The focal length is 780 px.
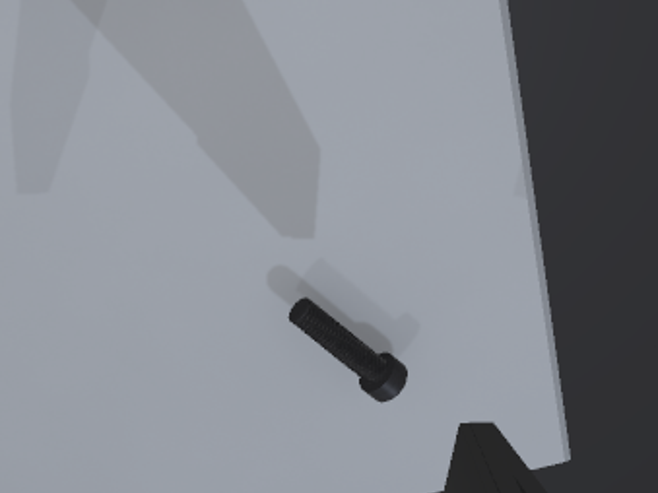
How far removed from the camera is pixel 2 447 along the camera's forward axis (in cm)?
16.4

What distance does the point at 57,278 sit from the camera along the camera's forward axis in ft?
0.480

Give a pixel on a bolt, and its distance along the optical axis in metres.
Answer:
(352, 350), 0.156 metres

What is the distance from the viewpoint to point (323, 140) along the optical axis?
14.1 cm

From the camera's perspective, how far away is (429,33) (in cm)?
13.5

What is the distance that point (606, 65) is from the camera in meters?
0.916

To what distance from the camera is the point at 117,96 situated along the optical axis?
13.1 cm

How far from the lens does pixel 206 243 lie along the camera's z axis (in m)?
0.148

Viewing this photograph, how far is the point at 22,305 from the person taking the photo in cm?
14.8
